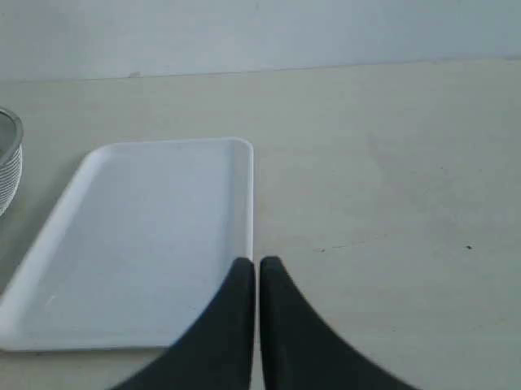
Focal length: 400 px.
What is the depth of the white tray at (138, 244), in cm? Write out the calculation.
Actual span ≈ 20.7 cm
Opposite edges: (32, 247), (252, 240)
Span in pixels = √((252 - 32)² + (247 - 240)²) = 220 px
Depth = focal length × actual span / span in pixels = 400 × 20.7 / 220 = 37.6 cm
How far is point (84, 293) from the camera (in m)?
0.344
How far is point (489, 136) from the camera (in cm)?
50.3
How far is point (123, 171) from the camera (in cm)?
48.5
